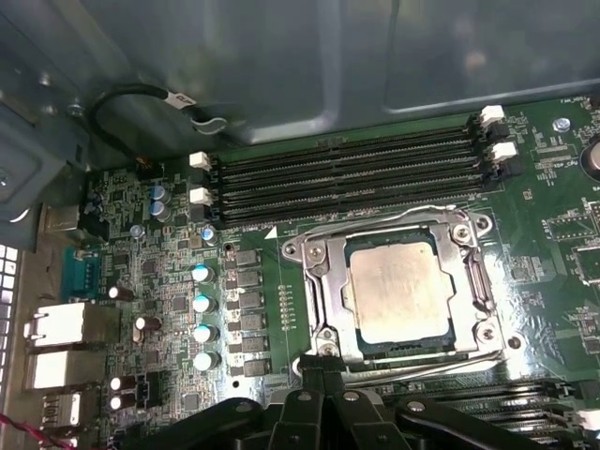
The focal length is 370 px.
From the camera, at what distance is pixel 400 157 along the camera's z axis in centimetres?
19.4

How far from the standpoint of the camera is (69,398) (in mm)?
165

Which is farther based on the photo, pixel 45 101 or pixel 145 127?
pixel 145 127

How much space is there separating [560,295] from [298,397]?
13.5 centimetres

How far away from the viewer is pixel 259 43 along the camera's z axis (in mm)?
148

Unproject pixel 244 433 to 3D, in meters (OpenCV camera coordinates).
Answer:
(-0.015, 0.055, 0.099)

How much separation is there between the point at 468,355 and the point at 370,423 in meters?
0.091

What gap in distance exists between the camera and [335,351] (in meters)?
0.169

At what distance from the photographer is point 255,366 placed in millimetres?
173

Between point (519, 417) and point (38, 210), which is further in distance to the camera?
point (38, 210)

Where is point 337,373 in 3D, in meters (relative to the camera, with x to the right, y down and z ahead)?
(0.015, 0.054, 0.140)

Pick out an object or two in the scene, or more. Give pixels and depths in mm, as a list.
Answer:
- socket [314,291]: 178 mm
- grey sheet-metal case [281,56]: 155 mm
- cpu [403,289]: 169 mm
- glossy green board [169,263]: 195 mm

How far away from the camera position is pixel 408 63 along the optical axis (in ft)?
0.539

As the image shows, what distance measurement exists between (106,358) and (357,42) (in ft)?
0.616

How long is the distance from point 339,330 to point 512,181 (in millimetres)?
115

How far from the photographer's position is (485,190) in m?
0.186

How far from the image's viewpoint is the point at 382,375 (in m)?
0.166
